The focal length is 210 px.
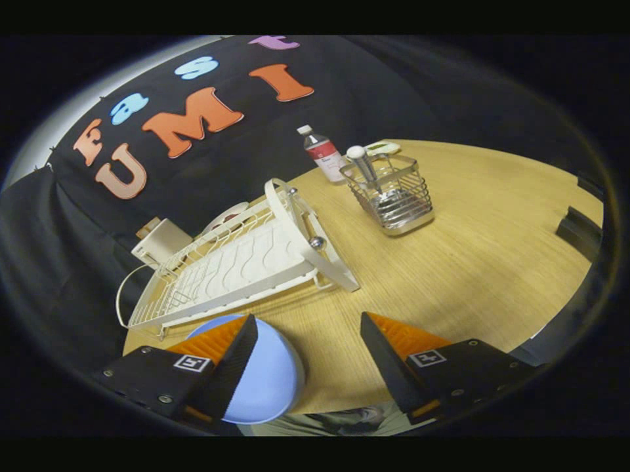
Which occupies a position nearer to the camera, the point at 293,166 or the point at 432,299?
the point at 432,299

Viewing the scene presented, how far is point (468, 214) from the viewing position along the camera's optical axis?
0.815 ft

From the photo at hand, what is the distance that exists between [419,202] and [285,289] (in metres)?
0.230

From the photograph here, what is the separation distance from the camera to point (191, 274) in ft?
1.514

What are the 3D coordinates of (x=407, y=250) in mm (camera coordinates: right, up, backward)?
(119, -20, -256)

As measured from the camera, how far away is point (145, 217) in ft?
2.438

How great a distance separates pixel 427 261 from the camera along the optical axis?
0.230 metres

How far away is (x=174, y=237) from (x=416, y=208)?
0.726 meters

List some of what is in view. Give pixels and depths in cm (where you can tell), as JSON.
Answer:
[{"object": "wooden table", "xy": [483, 262]}, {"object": "red label", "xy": [323, 154], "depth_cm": 44.2}, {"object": "spoon", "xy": [367, 167]}, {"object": "light blue plate", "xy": [264, 380]}, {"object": "metal wire basket", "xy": [395, 196]}, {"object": "white box", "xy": [159, 239], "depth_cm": 55.0}]

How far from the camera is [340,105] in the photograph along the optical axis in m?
0.638

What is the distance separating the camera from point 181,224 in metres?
0.805

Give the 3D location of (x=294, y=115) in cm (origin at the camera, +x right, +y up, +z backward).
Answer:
(-6.0, 48.7, -64.2)

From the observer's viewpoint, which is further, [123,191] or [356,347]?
[123,191]

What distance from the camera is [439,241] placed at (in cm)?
24.2

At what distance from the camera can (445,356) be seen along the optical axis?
70 mm

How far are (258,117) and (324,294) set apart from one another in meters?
0.696

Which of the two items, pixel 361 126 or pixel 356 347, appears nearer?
pixel 356 347

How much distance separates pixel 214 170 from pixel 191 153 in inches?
4.82
